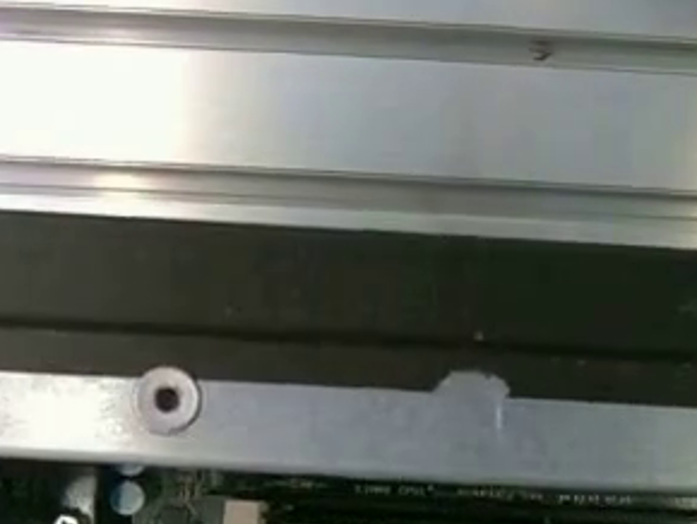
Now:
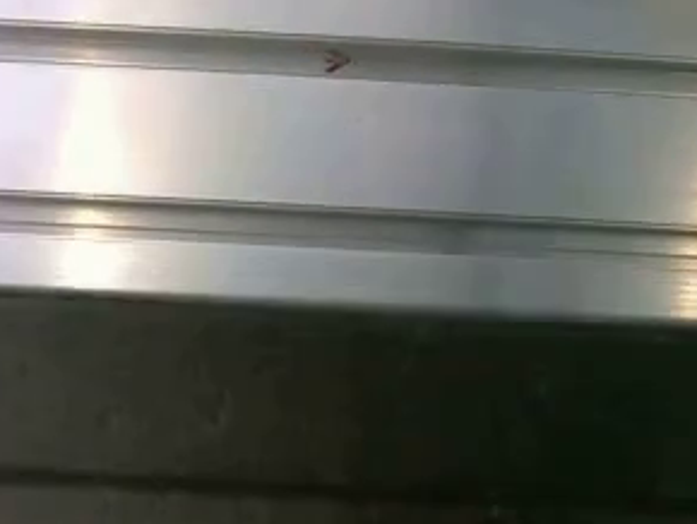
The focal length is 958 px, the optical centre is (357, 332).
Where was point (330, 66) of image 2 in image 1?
[538, 55]
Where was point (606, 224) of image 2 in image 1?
out of view
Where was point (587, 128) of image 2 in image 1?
out of view
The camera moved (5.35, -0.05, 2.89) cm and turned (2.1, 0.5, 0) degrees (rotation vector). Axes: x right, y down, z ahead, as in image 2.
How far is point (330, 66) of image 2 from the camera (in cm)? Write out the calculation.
Match in image 1: (538, 55)
Lens distortion: small
With the camera's turn undone = (538, 55) rotated by (-2.1, -0.5, 0) degrees = (528, 93)
Parallax in x = 528 - 330 = 198 px
Pixels from centre = 528 - 357 = 171 px
Depth = (focal length * move right - pixels from centre * move ahead) / parallax = (958 * 5.35 - 171 * 2.89) / 198 = (5125.3 - 494.19) / 198 = 4631.11 / 198 = 23.4 cm
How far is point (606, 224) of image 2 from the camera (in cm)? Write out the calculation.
Match in image 1: out of view, so can't triangulate
Depth by eye: about 22.8 cm
